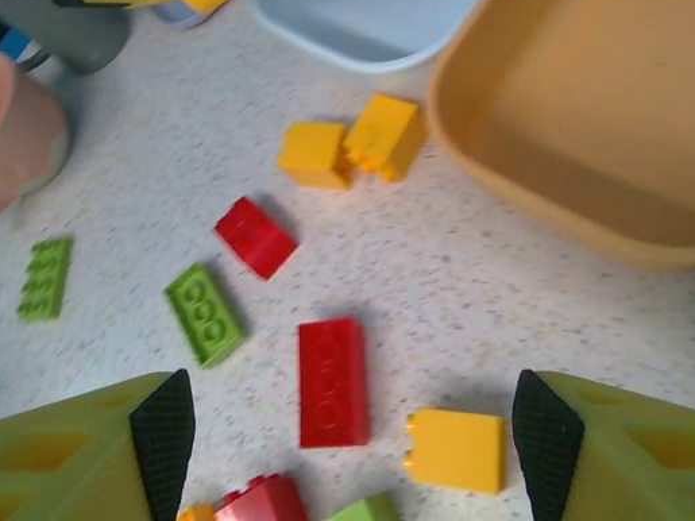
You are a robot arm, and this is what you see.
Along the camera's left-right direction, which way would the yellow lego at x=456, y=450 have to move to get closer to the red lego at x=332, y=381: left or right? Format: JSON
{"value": "left"}
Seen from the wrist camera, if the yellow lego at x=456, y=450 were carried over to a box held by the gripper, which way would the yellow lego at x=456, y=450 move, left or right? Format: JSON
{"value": "left"}
